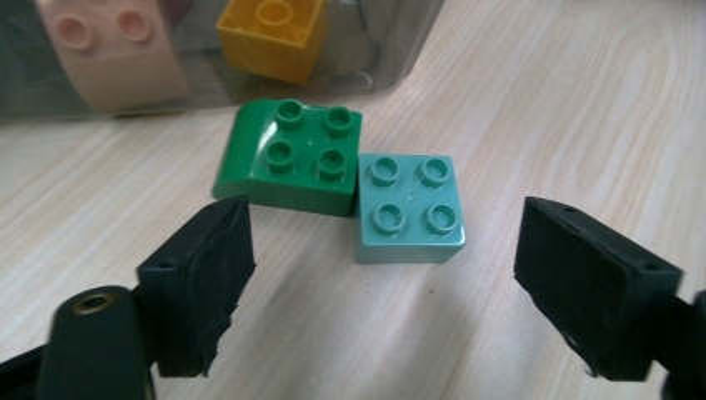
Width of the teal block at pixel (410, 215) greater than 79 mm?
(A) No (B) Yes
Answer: (A) No
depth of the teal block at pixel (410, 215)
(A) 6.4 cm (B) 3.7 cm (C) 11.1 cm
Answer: (C) 11.1 cm
